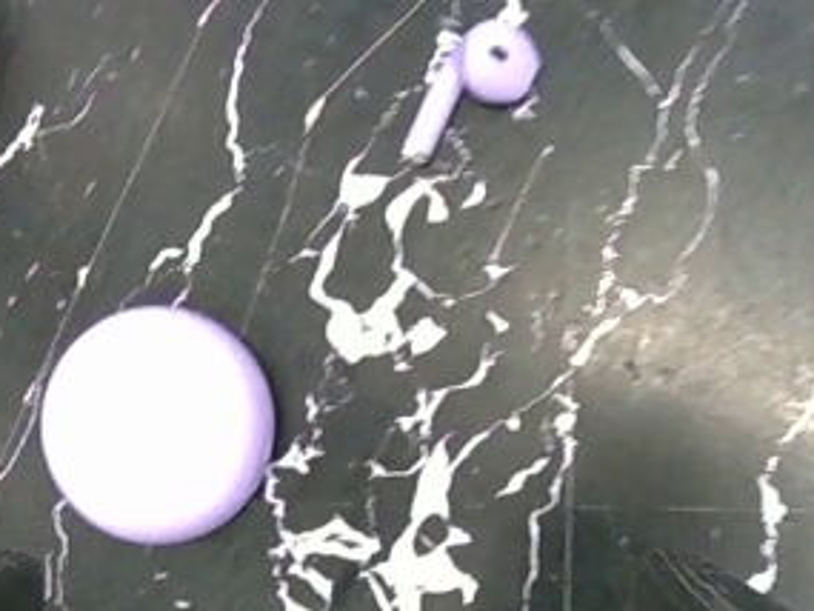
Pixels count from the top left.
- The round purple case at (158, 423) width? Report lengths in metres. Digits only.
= 0.049
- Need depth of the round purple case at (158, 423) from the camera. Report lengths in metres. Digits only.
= 0.226
